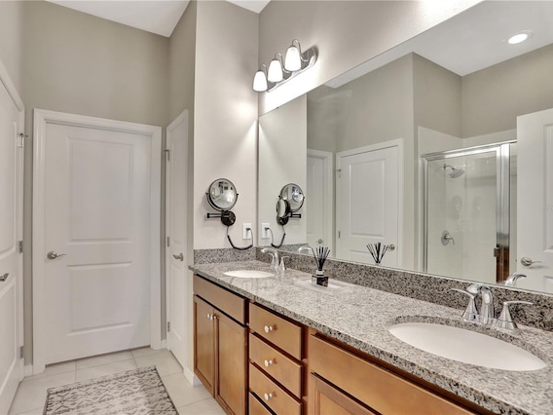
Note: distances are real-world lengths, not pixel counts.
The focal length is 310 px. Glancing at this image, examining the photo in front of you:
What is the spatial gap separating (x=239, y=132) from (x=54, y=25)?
174cm

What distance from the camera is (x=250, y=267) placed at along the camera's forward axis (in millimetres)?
2226

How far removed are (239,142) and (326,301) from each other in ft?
5.09

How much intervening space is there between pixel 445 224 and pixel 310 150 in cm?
103

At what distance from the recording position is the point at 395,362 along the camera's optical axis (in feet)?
2.69

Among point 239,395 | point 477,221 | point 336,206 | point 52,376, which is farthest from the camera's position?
point 52,376

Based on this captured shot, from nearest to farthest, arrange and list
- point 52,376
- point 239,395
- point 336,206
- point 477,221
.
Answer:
point 477,221 < point 239,395 < point 336,206 < point 52,376

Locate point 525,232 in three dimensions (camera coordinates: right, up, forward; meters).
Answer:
(0.87, -0.09, 1.12)

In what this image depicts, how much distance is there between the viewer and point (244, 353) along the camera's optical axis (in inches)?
61.8

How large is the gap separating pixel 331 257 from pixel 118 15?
2.67 m

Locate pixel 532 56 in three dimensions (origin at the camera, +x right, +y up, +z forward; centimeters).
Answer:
(89, 53, 111)

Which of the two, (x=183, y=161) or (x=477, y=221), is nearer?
(x=477, y=221)

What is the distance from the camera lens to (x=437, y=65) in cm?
140

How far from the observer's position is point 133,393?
2155mm

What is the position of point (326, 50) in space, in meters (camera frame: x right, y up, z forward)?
(0.31, 0.98, 1.96)

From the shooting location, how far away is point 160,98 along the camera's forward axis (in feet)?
9.68

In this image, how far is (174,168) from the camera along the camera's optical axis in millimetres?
2728

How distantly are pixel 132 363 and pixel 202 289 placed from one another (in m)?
1.15

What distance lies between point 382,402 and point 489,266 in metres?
0.68

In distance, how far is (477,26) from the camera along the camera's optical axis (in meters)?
1.26

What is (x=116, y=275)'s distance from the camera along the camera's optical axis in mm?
2782

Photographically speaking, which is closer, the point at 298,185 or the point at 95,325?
the point at 298,185

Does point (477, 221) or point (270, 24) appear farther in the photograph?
point (270, 24)
